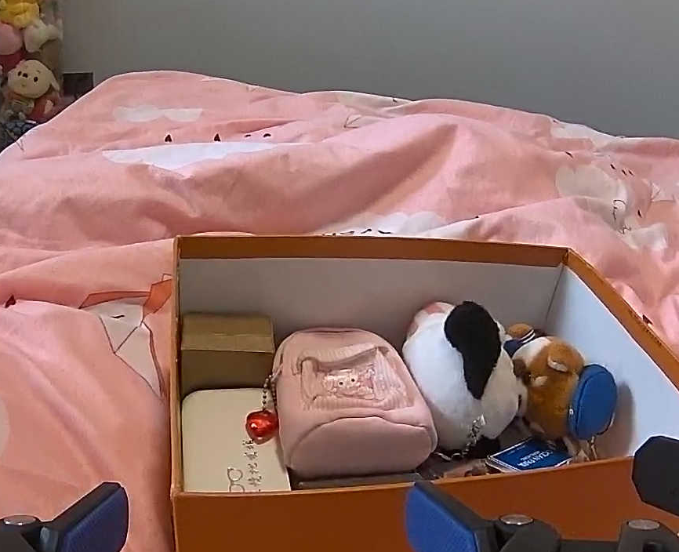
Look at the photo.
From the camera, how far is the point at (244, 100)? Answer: 1.012 m
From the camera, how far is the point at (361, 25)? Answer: 1.953 m
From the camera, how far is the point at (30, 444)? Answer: 0.264 m
